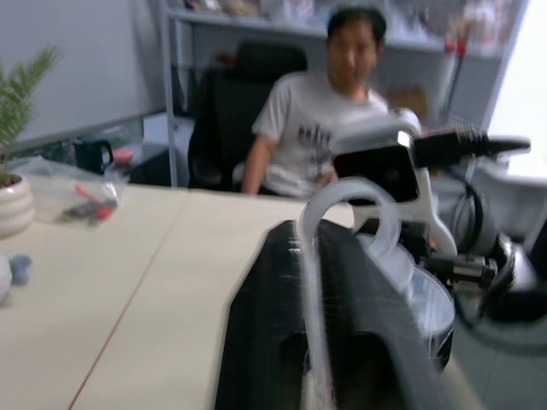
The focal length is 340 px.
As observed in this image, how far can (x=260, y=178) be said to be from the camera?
115.6 cm

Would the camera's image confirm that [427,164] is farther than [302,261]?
Yes

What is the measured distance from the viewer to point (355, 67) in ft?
3.255

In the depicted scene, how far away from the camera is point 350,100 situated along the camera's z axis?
1.089 metres

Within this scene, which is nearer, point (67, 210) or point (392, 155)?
point (392, 155)

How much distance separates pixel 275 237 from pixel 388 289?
0.090ft

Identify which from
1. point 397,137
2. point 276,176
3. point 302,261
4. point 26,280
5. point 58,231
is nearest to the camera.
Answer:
point 302,261

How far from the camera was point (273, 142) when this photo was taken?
112.0 cm

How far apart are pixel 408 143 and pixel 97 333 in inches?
13.85

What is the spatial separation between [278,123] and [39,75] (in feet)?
2.365

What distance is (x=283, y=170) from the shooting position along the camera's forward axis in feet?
3.884

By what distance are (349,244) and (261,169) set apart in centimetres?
108.0

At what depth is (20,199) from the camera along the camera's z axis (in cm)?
49.3

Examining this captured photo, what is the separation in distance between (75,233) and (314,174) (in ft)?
2.646

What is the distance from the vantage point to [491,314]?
0.321 meters

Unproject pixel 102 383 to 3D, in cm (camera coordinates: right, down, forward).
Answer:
(-15.5, 16.2, 30.1)

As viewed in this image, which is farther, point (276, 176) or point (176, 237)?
point (276, 176)

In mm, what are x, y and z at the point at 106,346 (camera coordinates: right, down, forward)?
(-169, 143, 338)

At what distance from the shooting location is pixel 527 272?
1.026ft

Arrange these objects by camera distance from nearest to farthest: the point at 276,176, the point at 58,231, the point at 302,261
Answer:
the point at 302,261 < the point at 58,231 < the point at 276,176

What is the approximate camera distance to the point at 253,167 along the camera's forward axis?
113.9cm

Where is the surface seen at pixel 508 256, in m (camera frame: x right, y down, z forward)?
(0.208, 0.045, 0.295)

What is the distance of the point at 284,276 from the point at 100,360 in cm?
33.5
